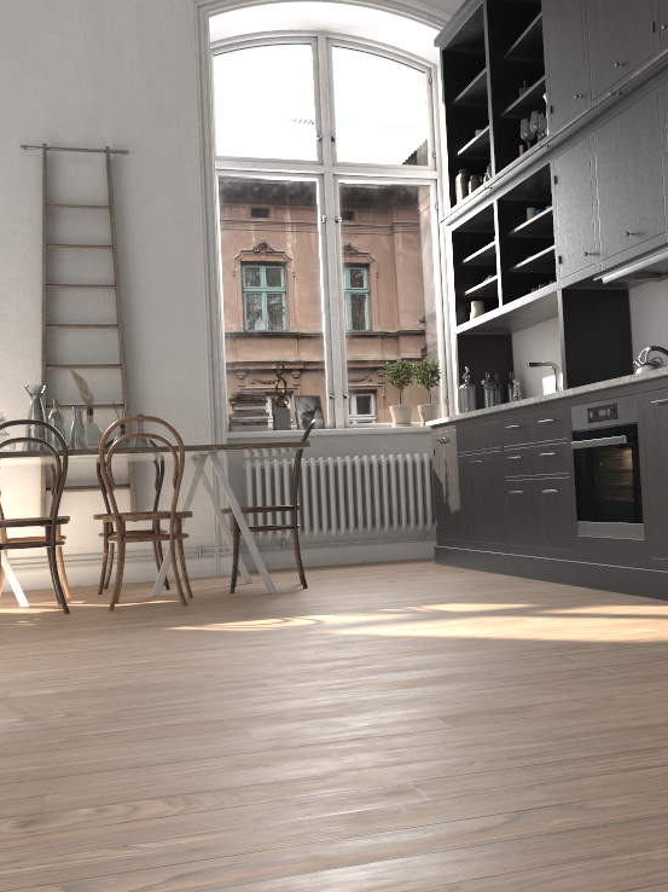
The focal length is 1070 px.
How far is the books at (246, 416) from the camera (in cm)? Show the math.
Endpoints: (228, 417), (268, 416)
Real size ≈ 27.7 cm
Size in the image = √((268 - 228)² + (417 - 416)²) = 40 px
Depth = focal length × real size / size in the image = 1070 × 27.7 / 40 = 741.0 cm
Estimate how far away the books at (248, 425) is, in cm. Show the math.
Endpoints: (227, 426), (268, 426)
Real size ≈ 27.9 cm
Size in the image = 268 - 227 = 41 px
Depth = focal length × real size / size in the image = 1070 × 27.9 / 41 = 728.1 cm
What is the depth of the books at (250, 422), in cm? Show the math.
Endpoints: (228, 423), (267, 423)
Real size ≈ 27.4 cm
Size in the image = 267 - 228 = 39 px
Depth = focal length × real size / size in the image = 1070 × 27.4 / 39 = 751.7 cm
